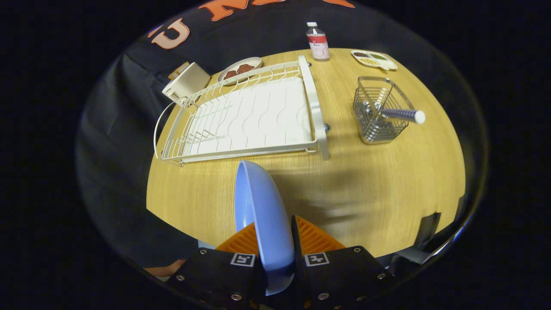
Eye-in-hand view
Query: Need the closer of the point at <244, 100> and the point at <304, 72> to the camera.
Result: the point at <304, 72>
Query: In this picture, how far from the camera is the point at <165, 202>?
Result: 346 mm
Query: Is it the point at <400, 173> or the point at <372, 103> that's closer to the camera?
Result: the point at <372, 103>
